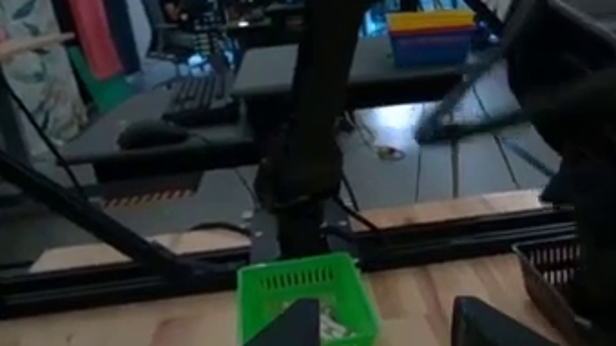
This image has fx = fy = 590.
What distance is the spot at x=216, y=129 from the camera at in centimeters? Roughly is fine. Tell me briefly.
111 centimetres.
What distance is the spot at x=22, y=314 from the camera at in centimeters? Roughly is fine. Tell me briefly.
66 centimetres.
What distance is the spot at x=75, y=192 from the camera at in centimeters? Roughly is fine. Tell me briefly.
64 centimetres.
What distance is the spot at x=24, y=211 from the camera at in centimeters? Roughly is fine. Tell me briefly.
351 centimetres.
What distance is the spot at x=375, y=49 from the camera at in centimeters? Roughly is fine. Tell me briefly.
126 centimetres.
